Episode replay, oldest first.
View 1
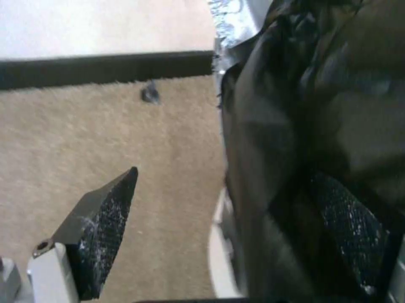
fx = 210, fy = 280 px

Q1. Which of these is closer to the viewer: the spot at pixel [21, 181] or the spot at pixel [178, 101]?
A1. The spot at pixel [21, 181]

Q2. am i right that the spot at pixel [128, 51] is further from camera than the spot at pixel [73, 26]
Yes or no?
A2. Yes

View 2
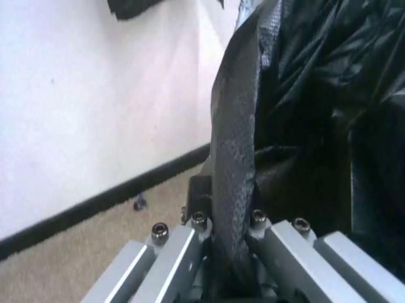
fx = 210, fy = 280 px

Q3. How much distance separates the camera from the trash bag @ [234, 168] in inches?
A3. Approx. 4.1 inches

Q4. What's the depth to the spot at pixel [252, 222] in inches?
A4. Approx. 3.9 inches

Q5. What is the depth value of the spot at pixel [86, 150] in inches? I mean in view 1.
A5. Approx. 15.5 inches

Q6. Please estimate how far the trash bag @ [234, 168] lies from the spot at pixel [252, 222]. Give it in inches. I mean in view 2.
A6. Approx. 0.8 inches

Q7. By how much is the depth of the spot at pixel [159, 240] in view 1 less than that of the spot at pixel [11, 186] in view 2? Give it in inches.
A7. 5.0 inches

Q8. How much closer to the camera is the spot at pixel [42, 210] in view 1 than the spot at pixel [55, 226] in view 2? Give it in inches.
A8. 9.4 inches

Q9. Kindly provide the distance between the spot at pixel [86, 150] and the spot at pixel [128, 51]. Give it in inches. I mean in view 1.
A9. Approx. 6.8 inches

